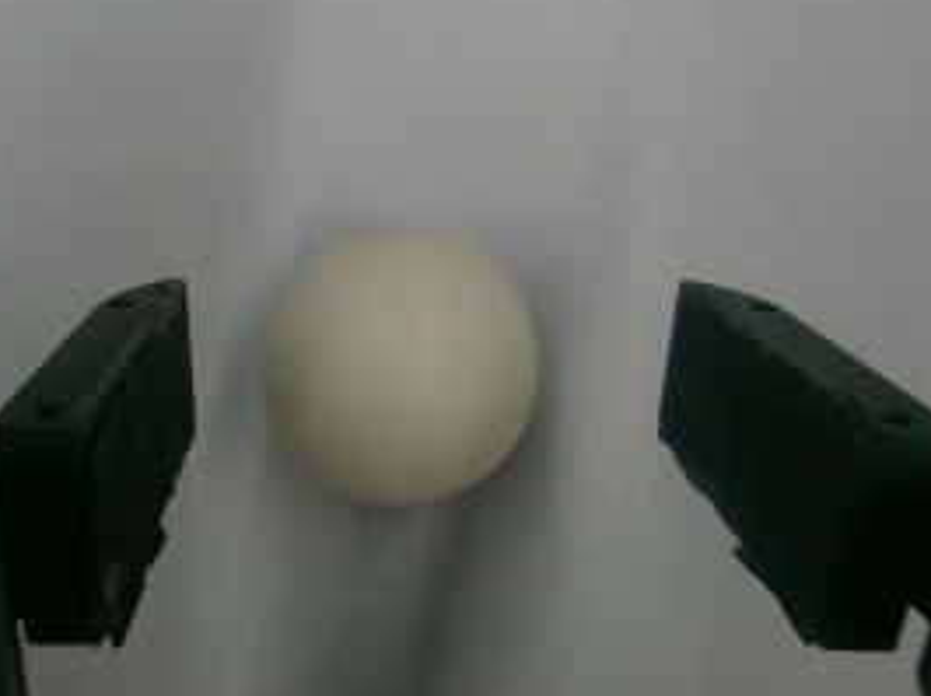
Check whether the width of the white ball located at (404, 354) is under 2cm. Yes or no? no
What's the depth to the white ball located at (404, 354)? roughly 9.8cm
